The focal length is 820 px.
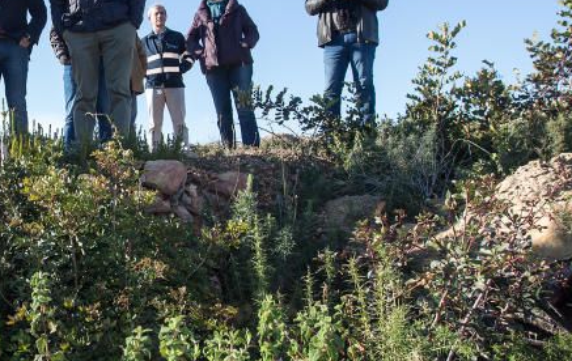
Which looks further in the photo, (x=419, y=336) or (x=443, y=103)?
(x=443, y=103)

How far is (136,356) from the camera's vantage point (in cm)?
255

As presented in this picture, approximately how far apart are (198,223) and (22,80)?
8.12ft

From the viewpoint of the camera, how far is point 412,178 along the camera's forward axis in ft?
19.3

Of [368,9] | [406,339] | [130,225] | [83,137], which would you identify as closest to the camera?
[406,339]

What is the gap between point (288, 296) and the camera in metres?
4.31

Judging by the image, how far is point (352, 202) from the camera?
5613mm

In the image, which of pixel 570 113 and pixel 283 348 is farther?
pixel 570 113

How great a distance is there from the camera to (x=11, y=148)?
4622 mm

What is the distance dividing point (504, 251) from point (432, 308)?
375 mm

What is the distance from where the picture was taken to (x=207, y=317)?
3578 millimetres

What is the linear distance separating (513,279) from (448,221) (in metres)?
0.75

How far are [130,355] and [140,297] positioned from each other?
0.96 m

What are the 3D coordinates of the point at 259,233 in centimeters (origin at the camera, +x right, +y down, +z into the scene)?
(-14, 27, 421)

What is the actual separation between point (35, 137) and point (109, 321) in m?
1.75

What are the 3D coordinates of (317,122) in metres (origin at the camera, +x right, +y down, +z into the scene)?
(0.23, -0.46, 6.65)

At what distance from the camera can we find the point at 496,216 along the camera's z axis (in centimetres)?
387

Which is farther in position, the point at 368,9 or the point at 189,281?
the point at 368,9

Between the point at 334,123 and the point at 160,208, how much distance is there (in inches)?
89.0

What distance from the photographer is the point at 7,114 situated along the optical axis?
5.01 metres

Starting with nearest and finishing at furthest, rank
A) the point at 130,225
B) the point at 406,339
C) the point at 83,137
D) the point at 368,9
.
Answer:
1. the point at 406,339
2. the point at 130,225
3. the point at 83,137
4. the point at 368,9

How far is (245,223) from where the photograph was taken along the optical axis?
13.5ft

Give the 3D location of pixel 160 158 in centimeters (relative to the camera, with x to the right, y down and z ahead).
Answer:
(-86, -15, 559)
